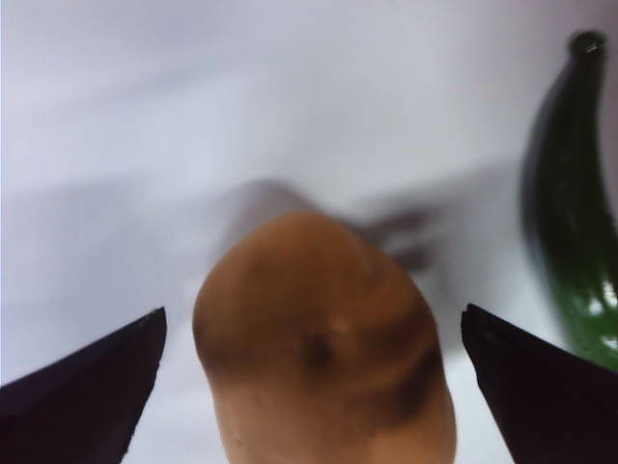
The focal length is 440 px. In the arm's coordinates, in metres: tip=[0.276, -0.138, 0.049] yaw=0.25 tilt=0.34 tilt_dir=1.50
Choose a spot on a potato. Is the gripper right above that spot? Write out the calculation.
Potato: pixel (323, 338)
Spot straight below the gripper: (316, 321)
Offset right in the image ≈ -0.001 m
Offset up in the image ≈ 0.004 m
Image right, in the arm's axes = (cos(yaw), sin(yaw)) = (cos(0.25), sin(0.25)) = (0.969, 0.247)
Image up, in the arm's axes = (-sin(yaw), cos(yaw)) = (-0.247, 0.969)
Move = offset right × image right + offset up × image up = -0.001 × (0.969, 0.247) + 0.004 × (-0.247, 0.969) = (-0.002, 0.004) m
New position = tip + move = (0.276, -0.138) + (-0.002, 0.004) = (0.274, -0.134) m
Distance to move = √((-0.002)² + 0.004²) = 0.004 m
Lined up (within 0.02 m)? 0.004 < 0.02, so yes
